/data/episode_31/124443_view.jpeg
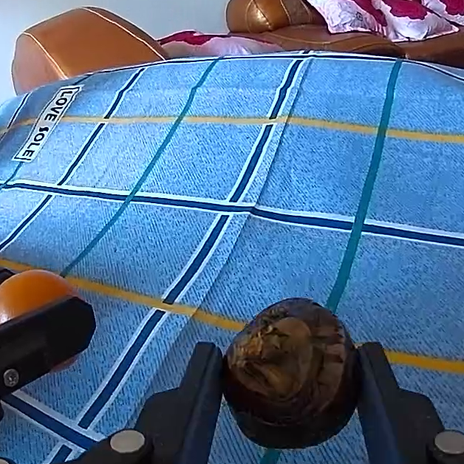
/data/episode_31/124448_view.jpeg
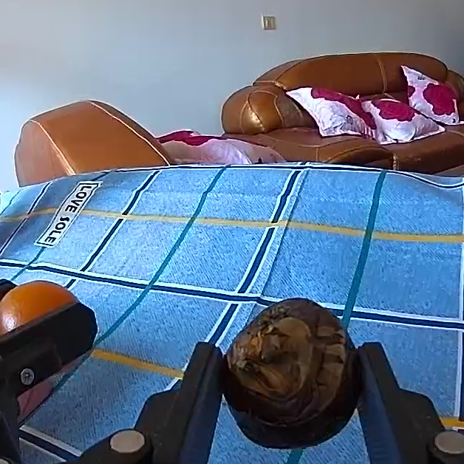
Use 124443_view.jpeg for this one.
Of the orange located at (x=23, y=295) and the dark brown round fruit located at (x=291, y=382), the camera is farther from the orange.
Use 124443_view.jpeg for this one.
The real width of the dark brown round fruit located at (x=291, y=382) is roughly 3 centimetres.
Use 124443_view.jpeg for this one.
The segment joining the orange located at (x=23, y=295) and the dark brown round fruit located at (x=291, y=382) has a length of 9 centimetres.
